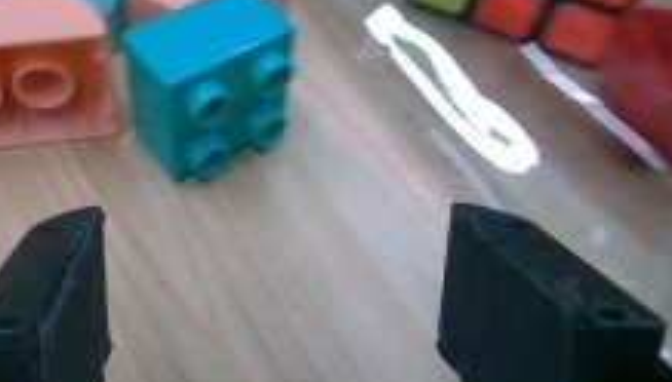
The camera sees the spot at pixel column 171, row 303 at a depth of 13.3 cm.
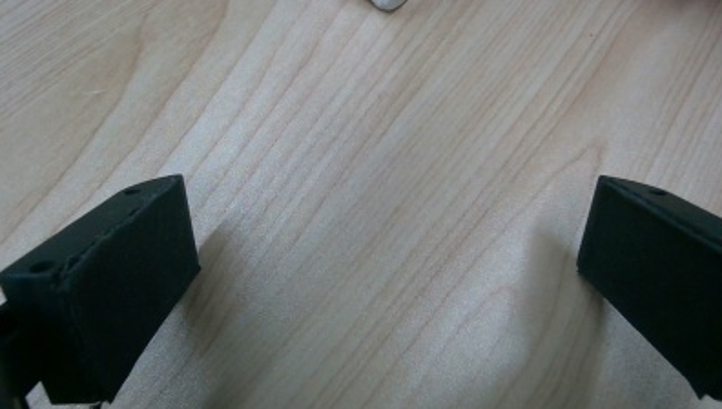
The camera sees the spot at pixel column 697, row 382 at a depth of 6.0 cm.
